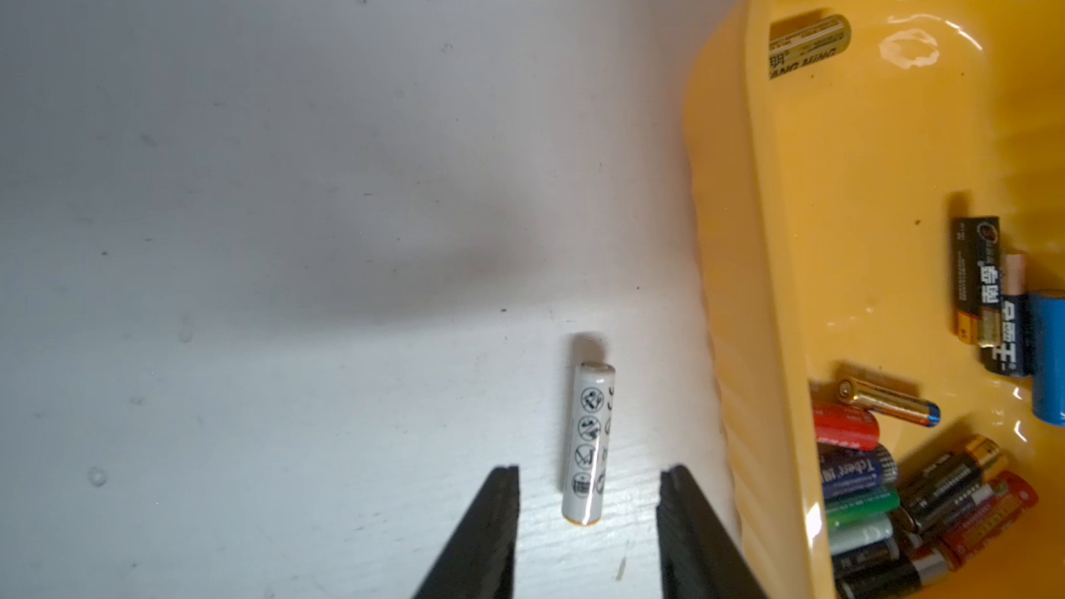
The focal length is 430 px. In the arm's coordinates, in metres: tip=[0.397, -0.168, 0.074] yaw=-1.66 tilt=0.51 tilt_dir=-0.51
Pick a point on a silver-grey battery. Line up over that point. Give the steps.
Silver-grey battery: at (595, 373)
Where the gripper would land: (555, 390)
Offset right in the image ~ 0.012 m
Offset up in the image ~ 0.008 m
Image right, in the arm's axes = (cos(yaw), sin(yaw)) = (cos(-1.66), sin(-1.66)) = (-0.089, -0.996)
Image up, in the arm's axes = (-sin(yaw), cos(yaw)) = (0.996, -0.089)
Move = offset right * image right + offset up * image up = 0.012 * (-0.089, -0.996) + 0.008 * (0.996, -0.089) = (0.007, -0.013) m
Target = tip + move = (0.397, -0.168) + (0.007, -0.013) = (0.404, -0.181) m
Distance to move = sqrt(0.007**2 + (-0.013)**2) = 0.015 m
Lined up before the move (within 0.02 m)? 0.015 < 0.02, so yes
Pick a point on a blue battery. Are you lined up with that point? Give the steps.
Blue battery: at (1053, 304)
Where the gripper would land: (555, 390)
Offset right in the image ~ 0.187 m
Offset up in the image ~ 0.026 m
Image right, in the arm's axes = (cos(yaw), sin(yaw)) = (cos(-1.66), sin(-1.66)) = (-0.089, -0.996)
Image up, in the arm's axes = (-sin(yaw), cos(yaw)) = (0.996, -0.089)
Move = offset right * image right + offset up * image up = 0.187 * (-0.089, -0.996) + 0.026 * (0.996, -0.089) = (0.009, -0.189) m
Target = tip + move = (0.397, -0.168) + (0.009, -0.189) = (0.406, -0.357) m
Distance to move = sqrt(0.009**2 + (-0.189)**2) = 0.189 m
Lined up (within 0.02 m)? 0.189 >= 0.02, so no
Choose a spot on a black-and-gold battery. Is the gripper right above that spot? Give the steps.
Black-and-gold battery: at (864, 395)
Where the gripper would land: (555, 390)
Offset right in the image ~ 0.118 m
Offset up in the image ~ -0.007 m
Image right, in the arm's axes = (cos(yaw), sin(yaw)) = (cos(-1.66), sin(-1.66)) = (-0.089, -0.996)
Image up, in the arm's axes = (-sin(yaw), cos(yaw)) = (0.996, -0.089)
Move = offset right * image right + offset up * image up = 0.118 * (-0.089, -0.996) + (-0.007) * (0.996, -0.089) = (-0.017, -0.117) m
Target = tip + move = (0.397, -0.168) + (-0.017, -0.117) = (0.380, -0.285) m
Distance to move = sqrt((-0.017)**2 + (-0.117)**2) = 0.118 m
Lined up (within 0.02 m)? 0.118 >= 0.02, so no
